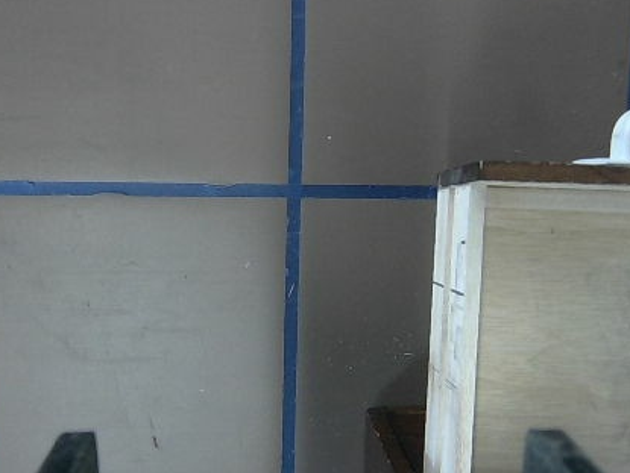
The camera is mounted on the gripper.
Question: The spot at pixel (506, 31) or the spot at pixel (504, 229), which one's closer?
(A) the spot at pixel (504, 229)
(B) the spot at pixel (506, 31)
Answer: (A)

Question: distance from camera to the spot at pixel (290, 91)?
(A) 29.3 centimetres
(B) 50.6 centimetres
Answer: (B)

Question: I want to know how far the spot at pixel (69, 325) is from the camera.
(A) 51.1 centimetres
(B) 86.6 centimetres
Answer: (A)

